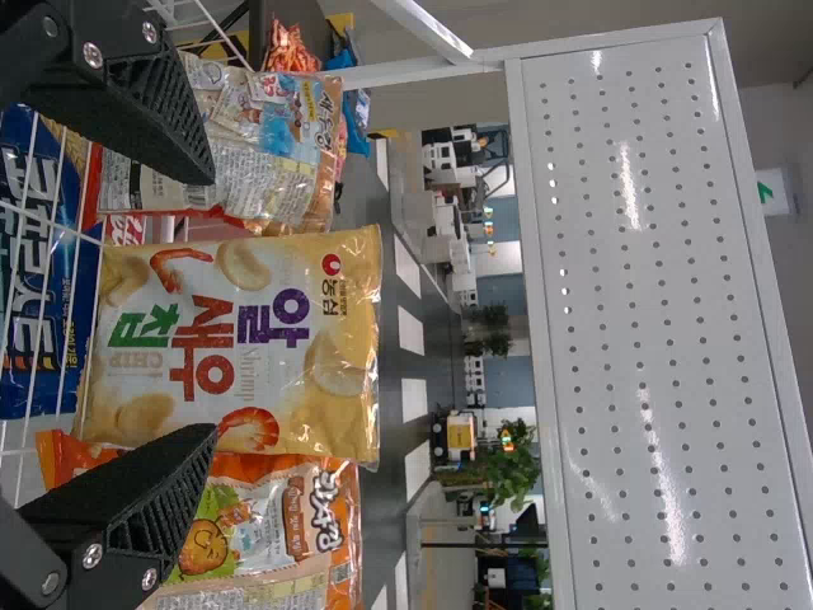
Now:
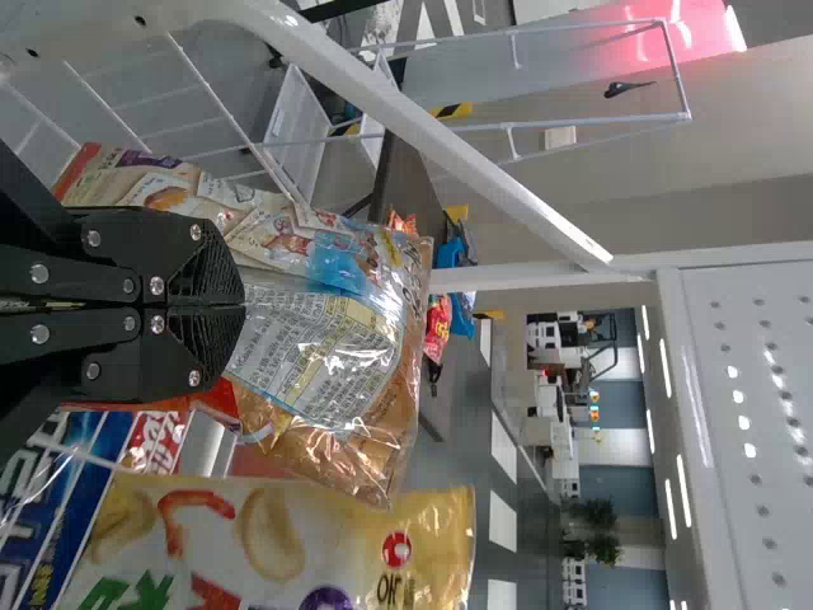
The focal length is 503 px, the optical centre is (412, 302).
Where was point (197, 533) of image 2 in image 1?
[188, 273]
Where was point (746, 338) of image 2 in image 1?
[560, 108]
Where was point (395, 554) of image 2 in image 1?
[331, 267]
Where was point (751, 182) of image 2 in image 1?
out of view
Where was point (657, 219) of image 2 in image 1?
[539, 24]
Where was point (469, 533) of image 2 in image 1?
[377, 251]
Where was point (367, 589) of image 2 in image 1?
[316, 288]
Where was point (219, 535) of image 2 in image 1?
[205, 271]
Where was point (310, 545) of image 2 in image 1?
[272, 268]
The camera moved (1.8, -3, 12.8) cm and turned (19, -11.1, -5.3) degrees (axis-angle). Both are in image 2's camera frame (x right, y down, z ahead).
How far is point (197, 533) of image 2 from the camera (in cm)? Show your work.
Same point in image 1: (188, 273)
Lens distortion: small
Without the rotation = (188, 273) rotated by (-19, 11.1, 5.3) degrees = (288, 424)
Shift in y = 424 - 533 = -109 px
Pixels from centre = 424 - 302 = 122 px
Depth = (focal length * move down - pixels from centre * move ahead) / shift = (503 * (-3) - 122 * 12.8) / (-109) = (-1509 - 1561.6) / (-109) = -3070.6 / (-109) = 28.2 cm
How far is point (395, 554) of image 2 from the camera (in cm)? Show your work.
Same point in image 1: (331, 267)
Lens distortion: small
Without the rotation = (331, 267) rotated by (-19, 11.1, 5.3) degrees = (425, 434)
Shift in y = 434 - 554 = -120 px
Pixels from centre = 434 - 302 = 132 px
Depth = (focal length * move down - pixels from centre * move ahead) / shift = (503 * (-3) - 132 * 12.8) / (-120) = (-1509 - 1689.6) / (-120) = -3198.6 / (-120) = 26.7 cm
